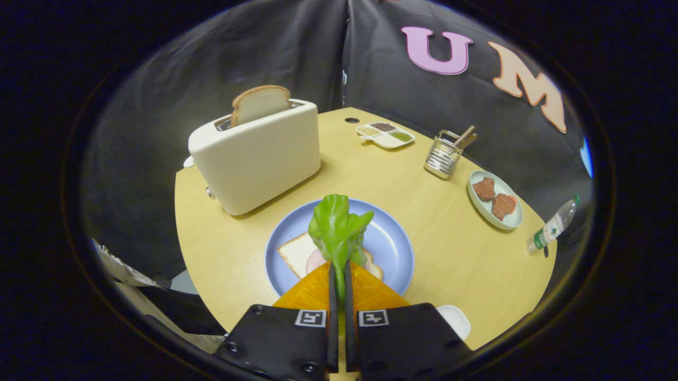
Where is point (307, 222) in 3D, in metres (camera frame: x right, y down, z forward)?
(-0.058, 0.046, 0.270)

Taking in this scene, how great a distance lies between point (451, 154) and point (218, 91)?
2.549ft

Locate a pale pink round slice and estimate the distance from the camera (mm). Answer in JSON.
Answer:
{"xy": [316, 261], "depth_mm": 214}

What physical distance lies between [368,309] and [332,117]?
0.69 metres

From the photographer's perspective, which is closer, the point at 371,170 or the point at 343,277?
the point at 343,277

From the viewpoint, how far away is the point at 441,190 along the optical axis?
0.36 metres

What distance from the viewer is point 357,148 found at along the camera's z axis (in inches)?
17.92

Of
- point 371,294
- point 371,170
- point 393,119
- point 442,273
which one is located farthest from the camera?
point 393,119

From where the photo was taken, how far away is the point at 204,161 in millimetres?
170

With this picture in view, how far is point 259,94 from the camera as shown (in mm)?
176

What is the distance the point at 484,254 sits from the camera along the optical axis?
242 millimetres

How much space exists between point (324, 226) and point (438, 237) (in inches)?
9.34

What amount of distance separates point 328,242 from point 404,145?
0.46 metres

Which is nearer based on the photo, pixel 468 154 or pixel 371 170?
pixel 371 170

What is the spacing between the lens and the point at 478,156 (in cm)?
51.9

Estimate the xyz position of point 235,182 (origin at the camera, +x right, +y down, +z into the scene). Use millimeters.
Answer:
(-161, -26, 225)

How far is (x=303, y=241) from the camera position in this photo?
0.761ft

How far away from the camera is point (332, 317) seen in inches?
2.65
